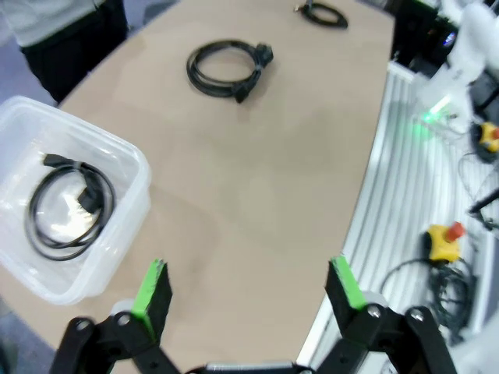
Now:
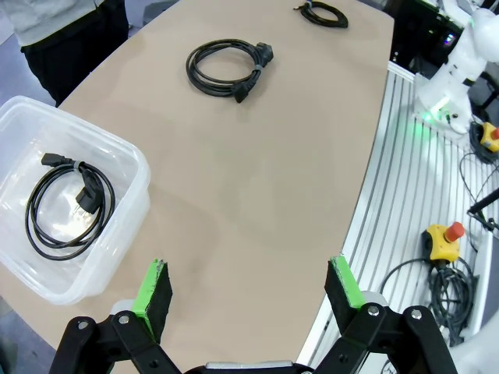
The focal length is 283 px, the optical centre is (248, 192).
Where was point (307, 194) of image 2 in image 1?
[307, 194]
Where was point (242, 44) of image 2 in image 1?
[242, 44]
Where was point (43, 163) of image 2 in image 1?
[45, 163]
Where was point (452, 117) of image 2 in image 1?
[451, 117]
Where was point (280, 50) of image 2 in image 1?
[280, 50]
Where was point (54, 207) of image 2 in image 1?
[55, 207]
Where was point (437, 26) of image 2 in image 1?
[436, 27]
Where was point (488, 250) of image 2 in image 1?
[488, 250]
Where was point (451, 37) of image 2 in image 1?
[450, 37]
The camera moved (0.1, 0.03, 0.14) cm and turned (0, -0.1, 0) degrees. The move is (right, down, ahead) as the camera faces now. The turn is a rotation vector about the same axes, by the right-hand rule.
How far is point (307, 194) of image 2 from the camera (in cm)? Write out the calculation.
In image 1: (307, 194)
Lens distortion: small
Without the rotation = (307, 194) rotated by (0, 0.1, 0) degrees = (308, 194)
Parallax in x = 308 - 307 = 1 px, too small to triangulate
Depth by eye ≈ 43.9 cm
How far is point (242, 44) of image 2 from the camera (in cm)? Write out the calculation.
In image 1: (242, 44)
Lens distortion: too large to triangulate
Depth by eye ≈ 53.7 cm
